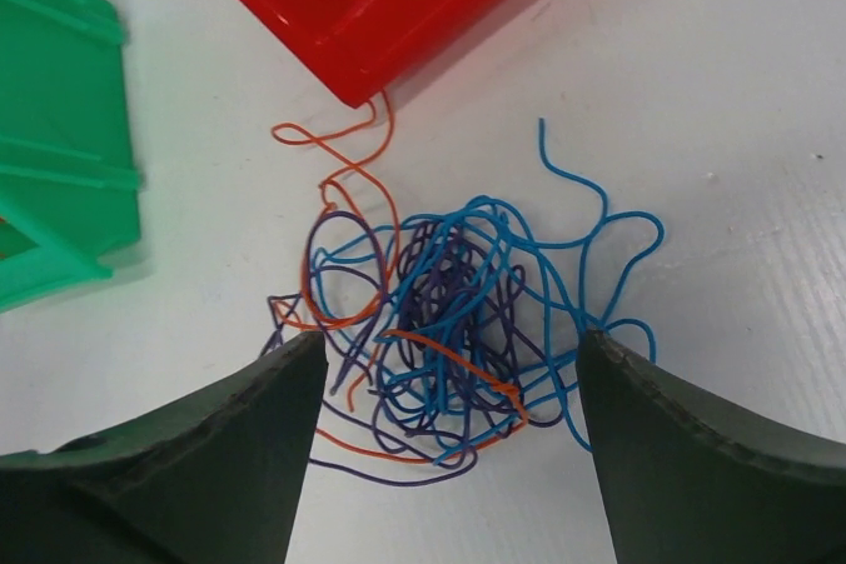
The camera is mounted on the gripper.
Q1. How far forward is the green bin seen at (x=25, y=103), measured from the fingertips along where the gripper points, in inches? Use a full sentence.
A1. Ignoring sideways offset, the green bin seen at (x=25, y=103) is ahead of the fingertips along the tool axis by 5.9 inches.

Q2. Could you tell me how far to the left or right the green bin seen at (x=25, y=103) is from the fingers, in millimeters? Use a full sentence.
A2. In the left-right direction, the green bin seen at (x=25, y=103) is displaced from the claw by 209 millimeters to the left.

